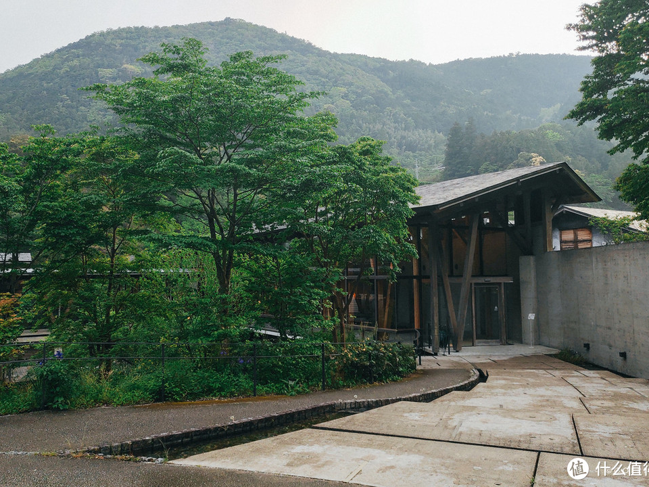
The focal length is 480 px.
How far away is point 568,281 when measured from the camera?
16.8m

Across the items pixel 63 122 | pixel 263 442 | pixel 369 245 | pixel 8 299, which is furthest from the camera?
pixel 63 122

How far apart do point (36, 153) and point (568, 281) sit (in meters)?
16.8

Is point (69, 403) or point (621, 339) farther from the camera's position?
point (621, 339)

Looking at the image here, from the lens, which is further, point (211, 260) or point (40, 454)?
point (211, 260)

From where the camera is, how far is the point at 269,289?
10.7 m

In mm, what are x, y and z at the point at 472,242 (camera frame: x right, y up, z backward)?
(5305, 37, -17194)

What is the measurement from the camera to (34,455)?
5.27 meters

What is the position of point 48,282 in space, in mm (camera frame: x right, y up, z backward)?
(-6832, -961, -11731)

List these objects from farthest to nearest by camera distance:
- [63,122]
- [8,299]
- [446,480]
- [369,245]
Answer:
[63,122], [369,245], [8,299], [446,480]

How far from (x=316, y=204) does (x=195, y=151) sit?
141 inches

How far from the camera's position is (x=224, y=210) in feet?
37.5

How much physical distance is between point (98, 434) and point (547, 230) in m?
17.1

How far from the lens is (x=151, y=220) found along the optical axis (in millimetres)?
12260

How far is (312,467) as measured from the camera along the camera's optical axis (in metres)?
5.19

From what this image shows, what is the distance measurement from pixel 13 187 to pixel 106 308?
144 inches

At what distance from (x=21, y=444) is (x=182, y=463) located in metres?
2.09

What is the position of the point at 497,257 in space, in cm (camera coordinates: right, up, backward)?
(716, -57, -1986)

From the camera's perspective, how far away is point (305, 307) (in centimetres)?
1052

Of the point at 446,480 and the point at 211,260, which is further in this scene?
the point at 211,260

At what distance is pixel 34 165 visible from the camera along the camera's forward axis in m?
11.7

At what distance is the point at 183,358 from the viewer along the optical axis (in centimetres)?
852

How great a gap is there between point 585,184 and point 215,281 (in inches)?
580
